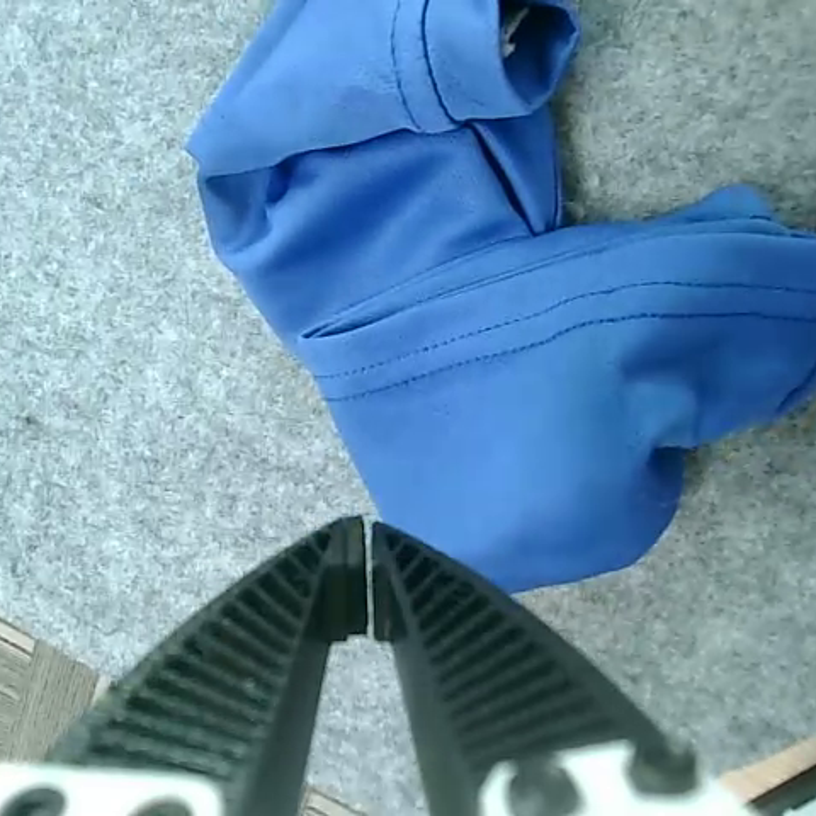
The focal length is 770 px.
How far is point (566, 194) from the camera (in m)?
0.219
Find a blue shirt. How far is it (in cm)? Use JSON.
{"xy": [544, 391], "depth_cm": 18.0}
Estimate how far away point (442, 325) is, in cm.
19.0
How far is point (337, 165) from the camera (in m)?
0.194
